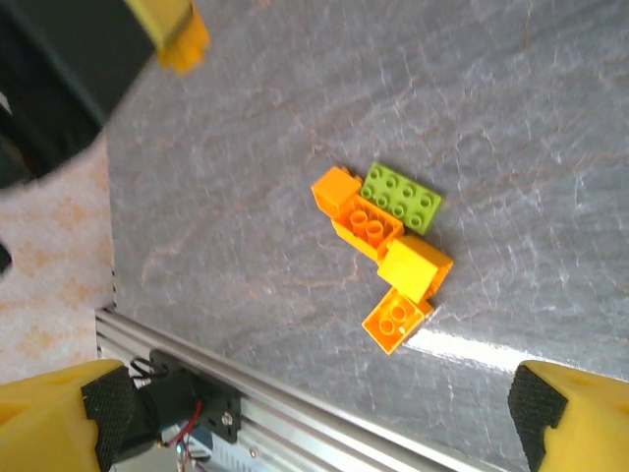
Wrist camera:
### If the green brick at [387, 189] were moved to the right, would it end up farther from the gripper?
Yes.

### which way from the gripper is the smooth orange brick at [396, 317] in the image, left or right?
right

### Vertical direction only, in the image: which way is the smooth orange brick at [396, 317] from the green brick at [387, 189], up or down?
down

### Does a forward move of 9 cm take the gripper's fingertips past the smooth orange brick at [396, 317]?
No.

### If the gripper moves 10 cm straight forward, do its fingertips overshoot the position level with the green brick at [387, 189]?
No.

